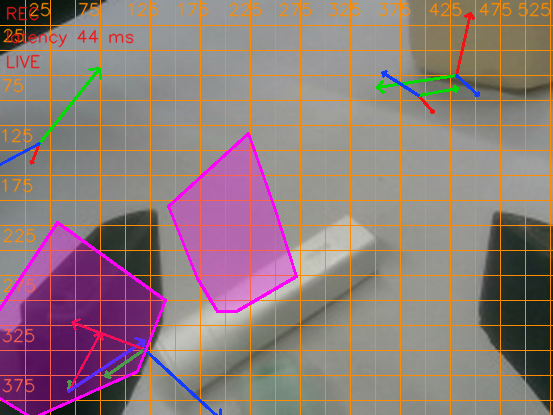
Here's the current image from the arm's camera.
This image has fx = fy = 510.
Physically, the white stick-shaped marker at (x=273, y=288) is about 9cm in length.
